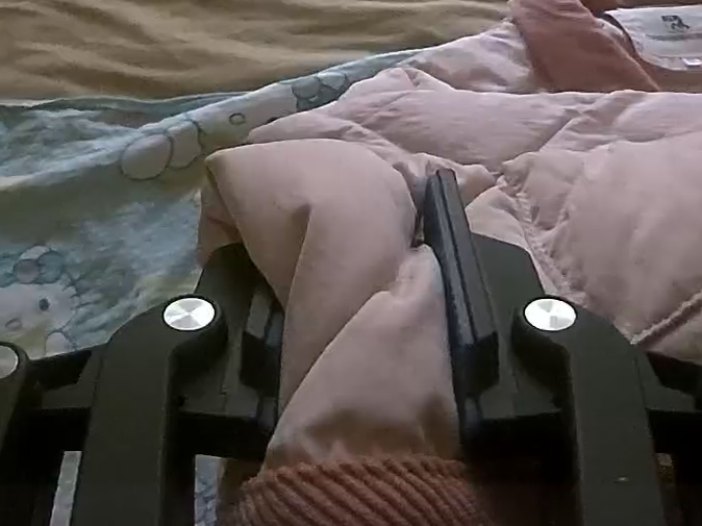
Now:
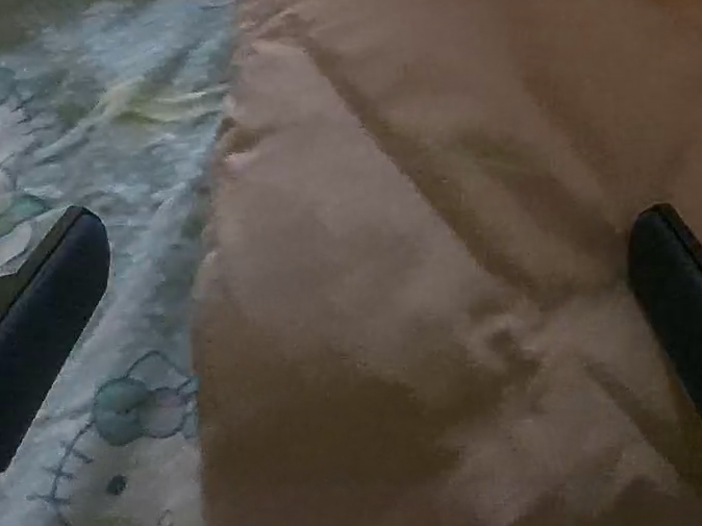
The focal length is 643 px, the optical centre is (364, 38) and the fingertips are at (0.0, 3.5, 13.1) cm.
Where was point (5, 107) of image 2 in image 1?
[59, 284]
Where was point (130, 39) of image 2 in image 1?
[155, 236]
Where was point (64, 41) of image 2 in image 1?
[103, 234]
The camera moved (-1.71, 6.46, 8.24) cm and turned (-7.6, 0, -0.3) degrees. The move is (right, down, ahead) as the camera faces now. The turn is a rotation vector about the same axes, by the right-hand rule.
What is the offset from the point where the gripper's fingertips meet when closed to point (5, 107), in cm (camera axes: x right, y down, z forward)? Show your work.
In image 1: (59, 284)
Lens distortion: too large to triangulate
Estimated depth ≈ 24.1 cm
Right of the camera ≈ -15.2 cm
Down from the camera ≈ 2.9 cm
From the fingertips = (right, down, depth) − fingertips = (-15.2, 2.9, 24.1) − (0.0, 3.5, 13.1) = (-15.2, -0.6, 11.0) cm
Would closing now pinch that exact spot? no
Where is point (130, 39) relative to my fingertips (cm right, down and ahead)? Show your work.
In image 1: (155, 236)
Lens distortion: too large to triangulate
Estimated depth ≈ 26.1 cm
Right of the camera ≈ -10.0 cm
Down from the camera ≈ 0.0 cm
From the fingertips = (right, down, depth) − fingertips = (-10.0, 0.0, 26.1) − (0.0, 3.5, 13.1) = (-10.0, -3.5, 13.0) cm
Would closing now pinch that exact spot? no
